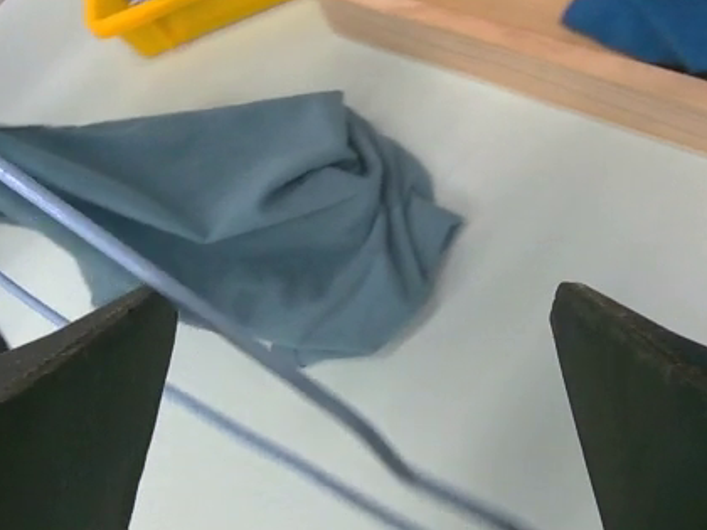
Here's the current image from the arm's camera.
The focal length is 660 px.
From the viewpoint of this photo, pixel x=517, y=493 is 37 cm away.
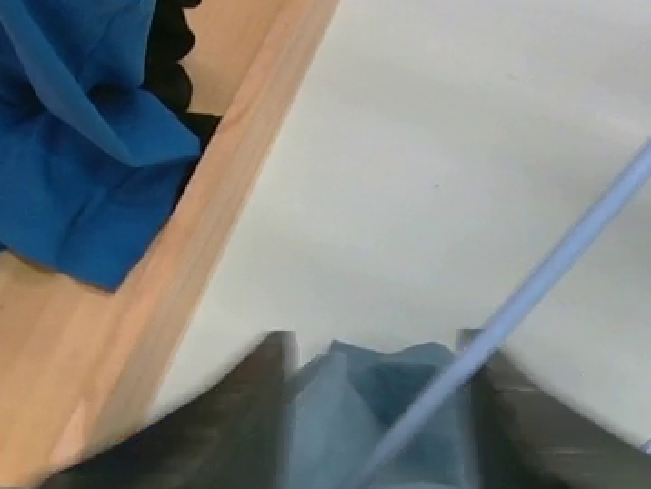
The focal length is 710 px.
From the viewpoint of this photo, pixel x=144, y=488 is 7 cm away.
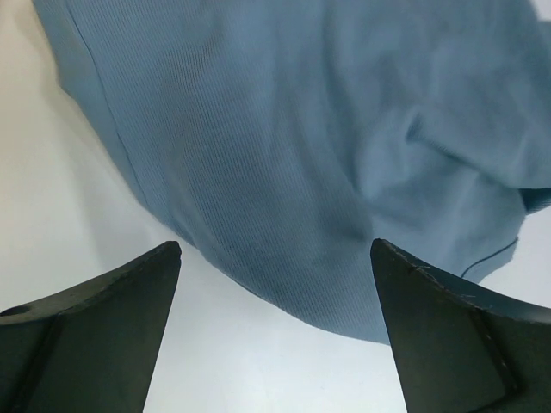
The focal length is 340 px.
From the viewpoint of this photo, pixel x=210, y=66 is 17 cm away.
